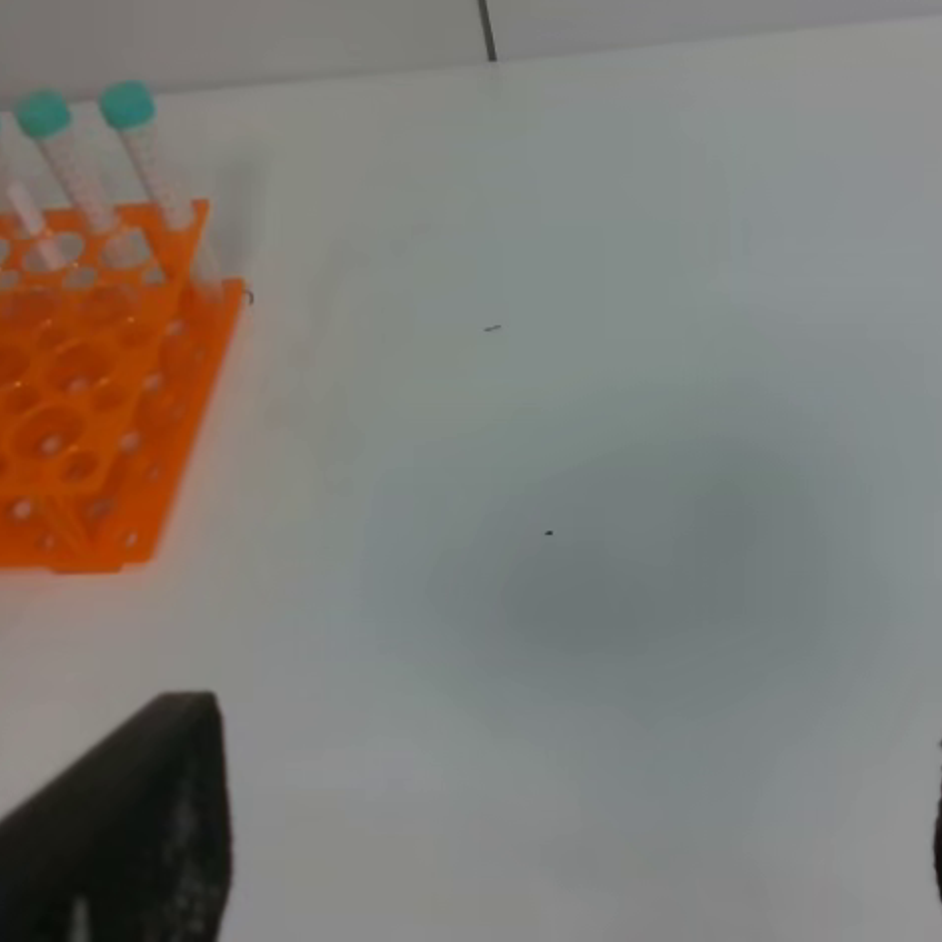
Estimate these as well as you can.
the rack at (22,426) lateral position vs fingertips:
left: 0.20 meters
